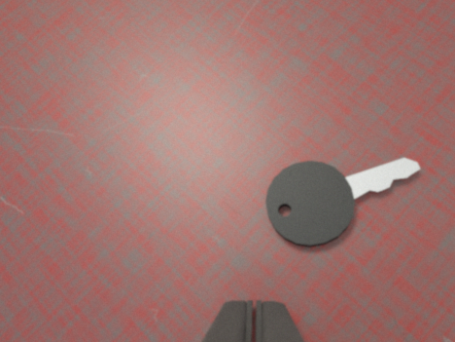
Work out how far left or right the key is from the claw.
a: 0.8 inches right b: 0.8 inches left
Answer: a: 0.8 inches right
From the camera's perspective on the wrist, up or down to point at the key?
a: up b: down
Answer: a: up
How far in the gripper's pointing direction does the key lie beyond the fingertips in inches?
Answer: 0.6 inches
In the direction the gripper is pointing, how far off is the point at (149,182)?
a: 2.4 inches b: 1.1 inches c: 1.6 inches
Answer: b: 1.1 inches
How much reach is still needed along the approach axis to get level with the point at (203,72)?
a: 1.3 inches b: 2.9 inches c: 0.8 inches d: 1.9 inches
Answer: d: 1.9 inches
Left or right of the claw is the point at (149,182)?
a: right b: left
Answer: b: left
